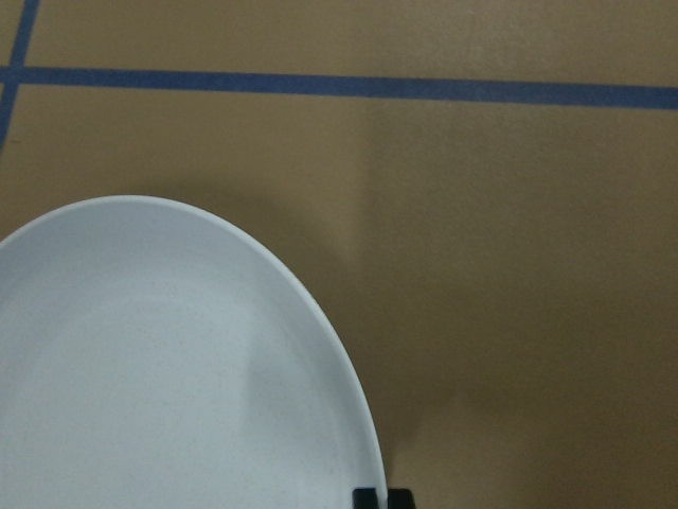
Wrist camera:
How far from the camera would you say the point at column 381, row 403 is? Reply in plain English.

Around 20.2 centimetres.

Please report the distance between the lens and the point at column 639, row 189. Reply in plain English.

Depth: 20.0 centimetres.

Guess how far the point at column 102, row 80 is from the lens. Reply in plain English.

The point at column 102, row 80 sits about 25.4 centimetres away.

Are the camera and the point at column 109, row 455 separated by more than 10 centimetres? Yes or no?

yes

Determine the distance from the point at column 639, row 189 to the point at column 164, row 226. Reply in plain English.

Just about 19.4 centimetres.

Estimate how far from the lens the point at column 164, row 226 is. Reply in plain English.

It's 19.7 centimetres away.

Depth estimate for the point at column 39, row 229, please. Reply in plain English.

Roughly 20.0 centimetres.

